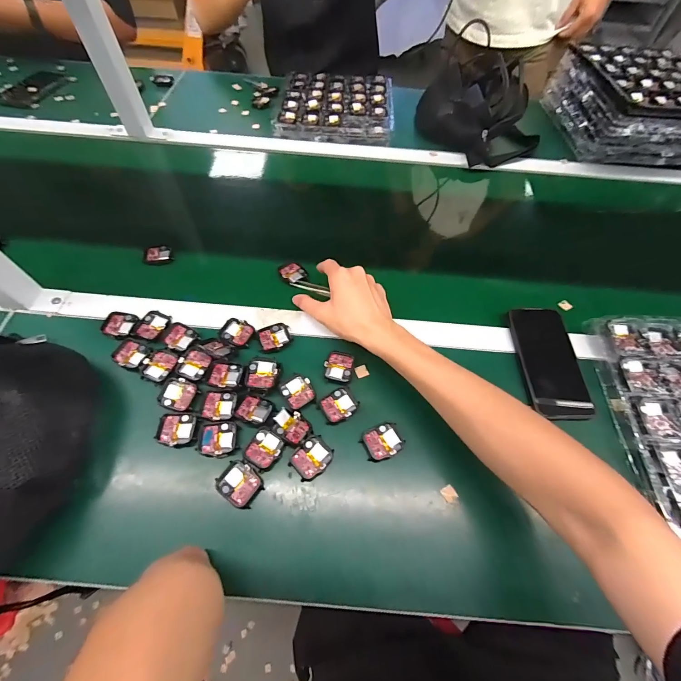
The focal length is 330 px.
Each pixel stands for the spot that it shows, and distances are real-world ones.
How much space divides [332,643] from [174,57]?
9.626 feet

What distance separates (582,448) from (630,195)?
84.9 centimetres

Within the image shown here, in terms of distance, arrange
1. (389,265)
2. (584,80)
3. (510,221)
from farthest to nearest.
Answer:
(389,265) → (510,221) → (584,80)

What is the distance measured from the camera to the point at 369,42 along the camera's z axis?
0.957 m

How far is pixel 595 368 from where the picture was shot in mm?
439

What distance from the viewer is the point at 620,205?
2.764ft

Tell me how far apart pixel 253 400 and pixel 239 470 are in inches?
3.24

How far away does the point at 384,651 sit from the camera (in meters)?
0.419

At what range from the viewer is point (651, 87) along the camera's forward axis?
0.637 metres

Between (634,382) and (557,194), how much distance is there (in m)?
0.832

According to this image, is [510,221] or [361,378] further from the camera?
[510,221]

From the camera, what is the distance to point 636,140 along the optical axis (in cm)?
66.7

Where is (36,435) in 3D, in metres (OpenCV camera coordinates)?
(-0.322, 0.100, 0.351)

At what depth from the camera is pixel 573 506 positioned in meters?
0.268

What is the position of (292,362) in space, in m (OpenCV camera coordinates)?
(-0.065, 0.029, 0.443)

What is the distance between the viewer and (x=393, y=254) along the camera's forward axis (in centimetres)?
147.2

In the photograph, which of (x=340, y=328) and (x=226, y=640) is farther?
(x=226, y=640)

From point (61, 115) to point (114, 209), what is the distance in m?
0.263

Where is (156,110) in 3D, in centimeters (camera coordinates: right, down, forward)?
(-42.3, -52.9, 76.2)

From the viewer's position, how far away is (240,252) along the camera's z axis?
3.254ft

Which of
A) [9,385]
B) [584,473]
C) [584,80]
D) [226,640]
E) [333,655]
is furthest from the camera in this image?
[226,640]

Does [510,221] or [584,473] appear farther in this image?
[510,221]

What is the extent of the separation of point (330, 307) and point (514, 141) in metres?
0.650
